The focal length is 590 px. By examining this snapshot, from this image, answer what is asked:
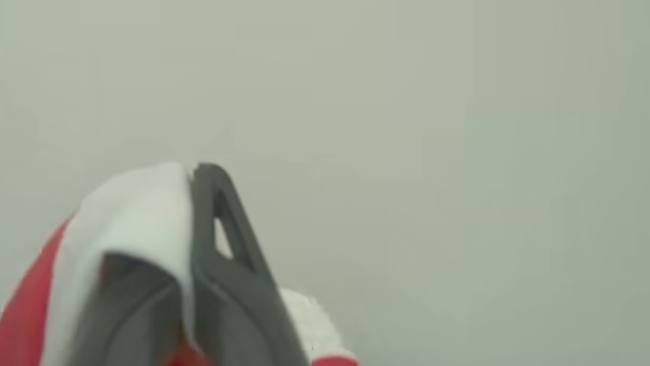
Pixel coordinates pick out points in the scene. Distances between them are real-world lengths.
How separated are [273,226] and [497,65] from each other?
217 millimetres

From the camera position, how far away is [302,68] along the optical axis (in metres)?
0.49

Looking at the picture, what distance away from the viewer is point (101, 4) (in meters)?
0.46

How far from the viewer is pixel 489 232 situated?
0.55 metres

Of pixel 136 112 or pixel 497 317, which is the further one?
pixel 497 317

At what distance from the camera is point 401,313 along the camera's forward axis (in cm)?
57.4

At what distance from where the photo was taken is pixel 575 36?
0.49 meters

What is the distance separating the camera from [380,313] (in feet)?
1.88

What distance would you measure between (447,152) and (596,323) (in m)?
0.20

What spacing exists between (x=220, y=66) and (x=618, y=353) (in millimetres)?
416

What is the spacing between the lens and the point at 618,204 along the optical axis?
53.9cm

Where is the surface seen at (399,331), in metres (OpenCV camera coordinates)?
(0.063, 0.134, 0.582)

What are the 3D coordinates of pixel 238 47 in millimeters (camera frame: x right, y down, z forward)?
(-68, -110, 483)

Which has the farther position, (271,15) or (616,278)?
(616,278)

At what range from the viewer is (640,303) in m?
0.57

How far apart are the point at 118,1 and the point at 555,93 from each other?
1.128ft

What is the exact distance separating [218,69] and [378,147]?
14.5 centimetres

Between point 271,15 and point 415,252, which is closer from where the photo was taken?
point 271,15

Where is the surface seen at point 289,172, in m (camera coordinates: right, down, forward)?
(-0.030, -0.009, 0.523)

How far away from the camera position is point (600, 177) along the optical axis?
53.1cm

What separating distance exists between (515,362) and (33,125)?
1.578ft
